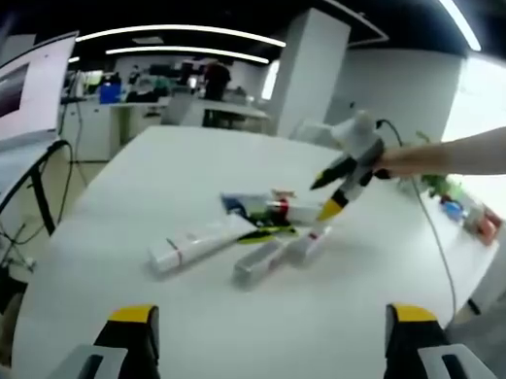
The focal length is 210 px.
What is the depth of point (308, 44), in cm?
214.0
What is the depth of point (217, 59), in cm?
425.5
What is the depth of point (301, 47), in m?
2.150
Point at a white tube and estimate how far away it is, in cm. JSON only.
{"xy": [176, 251], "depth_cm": 24.9}
